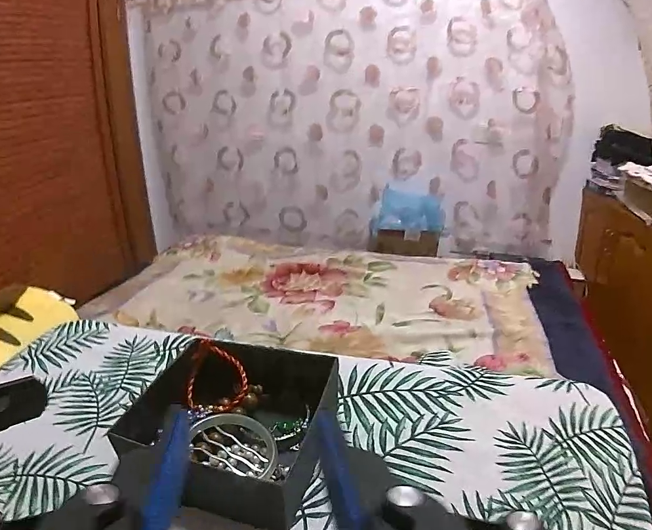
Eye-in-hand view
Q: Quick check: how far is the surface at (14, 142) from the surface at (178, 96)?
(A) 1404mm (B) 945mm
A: (A) 1404mm
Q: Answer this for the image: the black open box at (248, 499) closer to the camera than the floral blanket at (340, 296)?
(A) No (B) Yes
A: (B) Yes
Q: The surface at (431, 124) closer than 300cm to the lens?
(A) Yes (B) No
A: (A) Yes
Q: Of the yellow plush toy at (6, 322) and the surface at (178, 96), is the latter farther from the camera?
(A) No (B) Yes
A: (B) Yes
